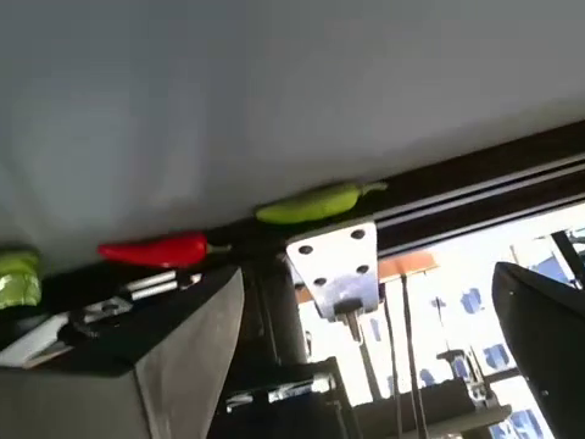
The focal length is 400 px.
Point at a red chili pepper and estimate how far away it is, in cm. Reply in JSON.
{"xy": [176, 251], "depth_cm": 21.4}
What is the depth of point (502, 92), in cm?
18.0
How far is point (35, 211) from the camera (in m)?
0.18
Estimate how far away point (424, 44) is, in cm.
14.7
